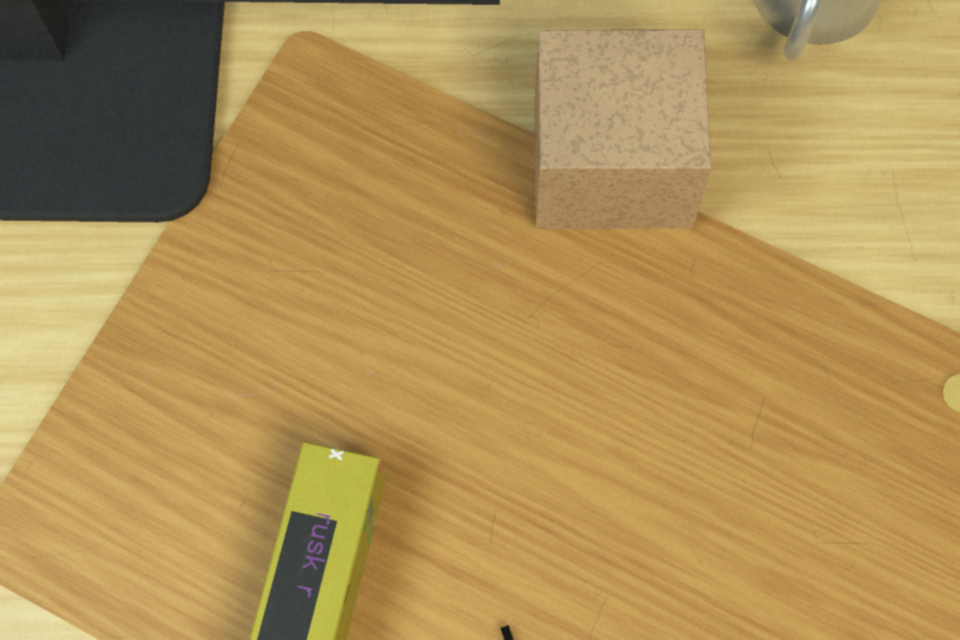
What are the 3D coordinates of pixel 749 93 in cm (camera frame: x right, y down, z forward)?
(14.6, -12.3, 82.7)

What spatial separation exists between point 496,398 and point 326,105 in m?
0.189

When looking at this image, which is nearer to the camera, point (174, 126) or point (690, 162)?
point (690, 162)

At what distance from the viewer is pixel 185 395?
30.30 inches

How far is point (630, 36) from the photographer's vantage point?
29.53 inches

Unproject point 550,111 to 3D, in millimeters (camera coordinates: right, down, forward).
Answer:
(34, -101, 737)

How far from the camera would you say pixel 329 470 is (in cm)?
71.1

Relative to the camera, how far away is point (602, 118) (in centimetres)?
73.5

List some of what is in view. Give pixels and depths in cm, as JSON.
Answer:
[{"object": "box", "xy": [621, 129], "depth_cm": 73.3}]

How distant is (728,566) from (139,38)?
419 millimetres

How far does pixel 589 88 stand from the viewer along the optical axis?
74.1cm

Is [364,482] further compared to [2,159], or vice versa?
[2,159]

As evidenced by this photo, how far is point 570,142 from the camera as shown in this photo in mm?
731

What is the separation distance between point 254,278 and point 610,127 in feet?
0.662

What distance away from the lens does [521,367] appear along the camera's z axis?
77.3cm

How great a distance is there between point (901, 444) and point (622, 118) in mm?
214

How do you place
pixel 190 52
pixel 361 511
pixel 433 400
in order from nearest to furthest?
pixel 361 511, pixel 433 400, pixel 190 52

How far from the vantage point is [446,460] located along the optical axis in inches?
29.82
